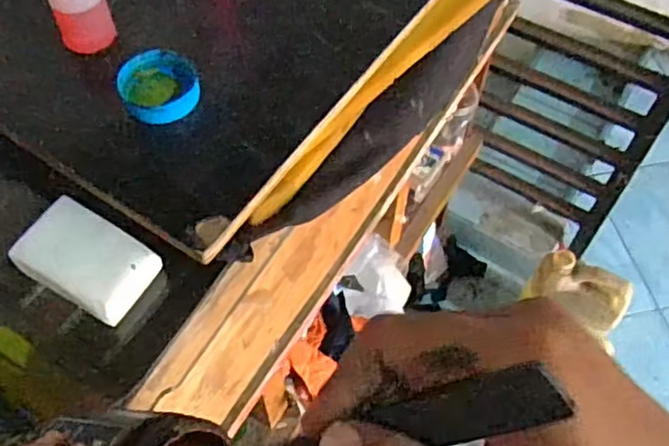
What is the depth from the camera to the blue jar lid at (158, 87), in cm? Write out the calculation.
Edge pixels: (116, 87), (201, 87)
Real size parallel to the image plane ≈ 6.8 cm
Size in the image = 201 - 116 = 85 px
Focal length ≈ 650 px
Distance = focal length * real size / size in the image = 650 * 6.8 / 85 = 52.0 cm
